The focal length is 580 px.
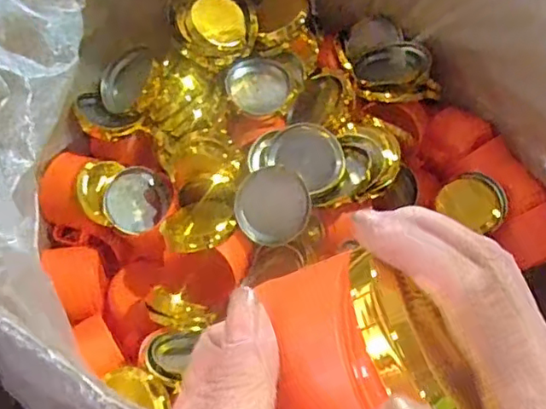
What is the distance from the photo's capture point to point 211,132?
27.83 inches

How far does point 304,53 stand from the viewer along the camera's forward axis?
29.53 inches

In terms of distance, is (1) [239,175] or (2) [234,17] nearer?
(1) [239,175]

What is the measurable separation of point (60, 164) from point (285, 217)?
274 millimetres

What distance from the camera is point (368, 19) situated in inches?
29.84

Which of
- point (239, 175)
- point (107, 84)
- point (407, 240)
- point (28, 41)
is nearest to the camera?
point (407, 240)

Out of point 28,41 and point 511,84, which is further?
point 511,84

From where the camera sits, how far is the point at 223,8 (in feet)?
2.384

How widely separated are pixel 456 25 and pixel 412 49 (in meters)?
0.067

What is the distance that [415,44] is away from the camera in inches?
29.34

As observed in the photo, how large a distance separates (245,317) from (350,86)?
1.955 ft

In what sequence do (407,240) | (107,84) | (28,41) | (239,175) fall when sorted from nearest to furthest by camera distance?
(407,240), (28,41), (239,175), (107,84)

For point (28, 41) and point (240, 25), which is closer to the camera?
point (28, 41)

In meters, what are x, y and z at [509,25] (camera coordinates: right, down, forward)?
(0.257, -0.195, 0.628)

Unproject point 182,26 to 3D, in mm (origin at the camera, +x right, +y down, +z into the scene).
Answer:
(-112, -220, 715)

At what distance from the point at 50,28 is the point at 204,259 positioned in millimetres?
307

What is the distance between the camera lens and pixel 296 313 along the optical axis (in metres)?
0.204

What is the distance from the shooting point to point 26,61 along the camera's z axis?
0.529m

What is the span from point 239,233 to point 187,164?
10.5 cm

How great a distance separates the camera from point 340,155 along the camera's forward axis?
651mm

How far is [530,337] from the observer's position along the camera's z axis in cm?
19.0

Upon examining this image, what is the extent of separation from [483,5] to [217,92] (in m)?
0.322

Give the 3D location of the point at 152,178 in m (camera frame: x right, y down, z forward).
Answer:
(-0.148, -0.032, 0.710)
